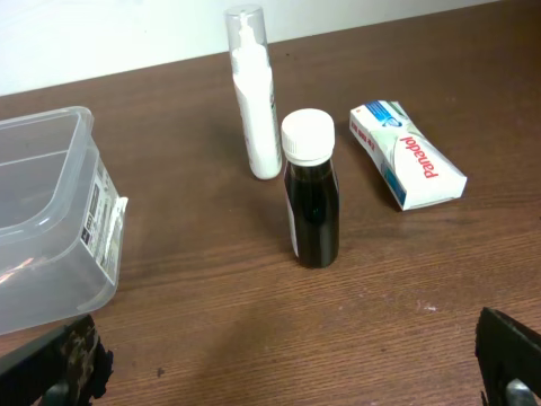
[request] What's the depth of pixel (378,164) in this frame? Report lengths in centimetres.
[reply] approx. 32.3 centimetres
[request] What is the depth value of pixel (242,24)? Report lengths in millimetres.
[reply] approx. 268 millimetres
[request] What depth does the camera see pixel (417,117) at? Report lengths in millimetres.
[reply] approx. 388 millimetres
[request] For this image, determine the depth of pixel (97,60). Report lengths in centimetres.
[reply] approx. 55.2 centimetres
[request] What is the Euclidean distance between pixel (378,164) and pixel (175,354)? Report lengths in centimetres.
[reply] approx. 22.3 centimetres
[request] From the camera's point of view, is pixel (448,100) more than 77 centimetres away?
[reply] no
